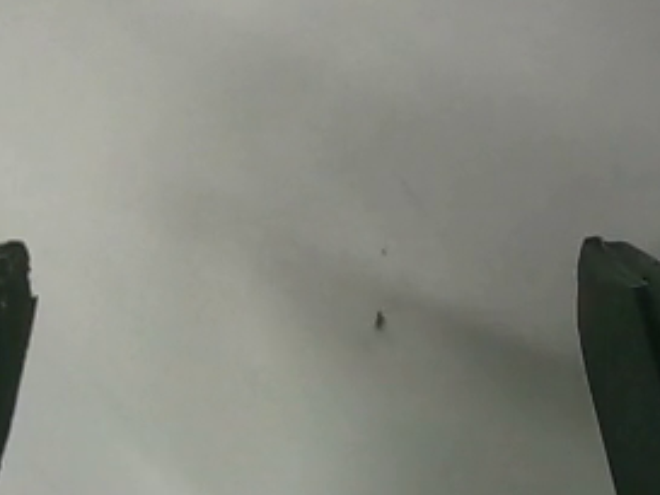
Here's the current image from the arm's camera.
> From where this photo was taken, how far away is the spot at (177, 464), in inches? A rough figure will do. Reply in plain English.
In this image, the depth of the spot at (177, 464) is roughly 9 in.
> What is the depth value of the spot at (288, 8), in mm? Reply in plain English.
From where the picture was taken, the spot at (288, 8) is about 200 mm away.
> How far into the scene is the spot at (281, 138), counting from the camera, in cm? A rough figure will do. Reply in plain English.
The spot at (281, 138) has a depth from the camera of 20 cm.
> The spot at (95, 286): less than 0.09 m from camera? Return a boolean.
False
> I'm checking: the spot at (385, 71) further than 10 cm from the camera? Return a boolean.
True
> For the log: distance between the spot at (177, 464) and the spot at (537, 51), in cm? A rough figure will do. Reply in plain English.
In the real scene, the spot at (177, 464) and the spot at (537, 51) are separated by 12 cm, point to point.
